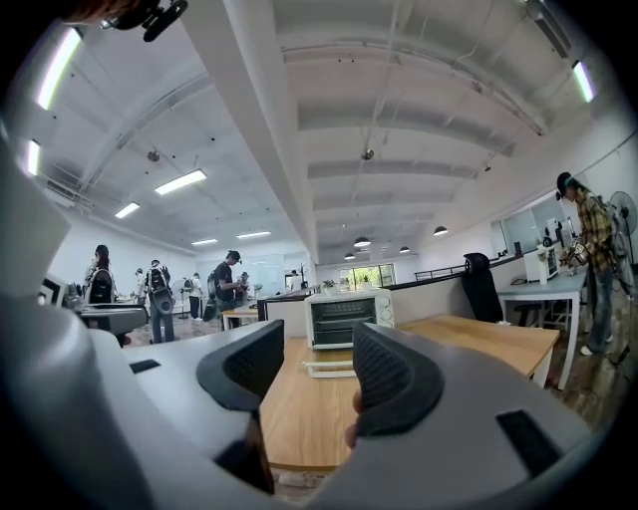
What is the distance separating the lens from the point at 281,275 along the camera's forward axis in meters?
5.121

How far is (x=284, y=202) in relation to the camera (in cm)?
185.0

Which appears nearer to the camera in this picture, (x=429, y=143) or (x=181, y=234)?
(x=429, y=143)

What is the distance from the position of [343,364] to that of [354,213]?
5098 millimetres

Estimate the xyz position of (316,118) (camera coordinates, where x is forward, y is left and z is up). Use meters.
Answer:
(1.989, 0.053, 2.174)

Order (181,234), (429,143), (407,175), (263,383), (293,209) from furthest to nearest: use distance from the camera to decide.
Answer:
(181,234), (407,175), (429,143), (293,209), (263,383)

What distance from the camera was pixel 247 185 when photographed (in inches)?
134.17

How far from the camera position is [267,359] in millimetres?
72

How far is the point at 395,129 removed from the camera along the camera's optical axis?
2259mm

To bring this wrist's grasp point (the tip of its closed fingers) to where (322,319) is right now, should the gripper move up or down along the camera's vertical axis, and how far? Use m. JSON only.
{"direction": "down", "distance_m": 0.365}

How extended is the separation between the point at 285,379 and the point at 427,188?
5630mm

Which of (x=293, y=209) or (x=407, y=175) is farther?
(x=407, y=175)

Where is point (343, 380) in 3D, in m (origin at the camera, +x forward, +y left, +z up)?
(0.398, -0.077, -0.421)

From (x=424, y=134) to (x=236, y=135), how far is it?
3652 mm

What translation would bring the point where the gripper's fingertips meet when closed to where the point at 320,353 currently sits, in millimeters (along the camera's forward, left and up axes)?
(514, -11, -423)

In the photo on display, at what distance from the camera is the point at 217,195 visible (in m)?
3.502

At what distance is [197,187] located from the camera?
3.015 metres

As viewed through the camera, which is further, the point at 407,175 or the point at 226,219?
the point at 226,219

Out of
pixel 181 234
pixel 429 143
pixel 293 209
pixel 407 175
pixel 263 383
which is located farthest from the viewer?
pixel 181 234

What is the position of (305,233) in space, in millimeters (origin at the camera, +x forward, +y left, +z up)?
(3108, 296, 361)

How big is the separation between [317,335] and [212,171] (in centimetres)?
375.9

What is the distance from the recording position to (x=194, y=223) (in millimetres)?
4504

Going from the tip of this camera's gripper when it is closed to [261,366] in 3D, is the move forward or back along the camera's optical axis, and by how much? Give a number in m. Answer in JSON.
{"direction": "back", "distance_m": 0.040}

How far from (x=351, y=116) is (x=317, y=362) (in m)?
3.092

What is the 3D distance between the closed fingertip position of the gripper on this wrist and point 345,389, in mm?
437

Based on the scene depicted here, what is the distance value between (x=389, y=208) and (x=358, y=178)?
6.780 feet

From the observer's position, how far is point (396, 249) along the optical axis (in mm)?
5903
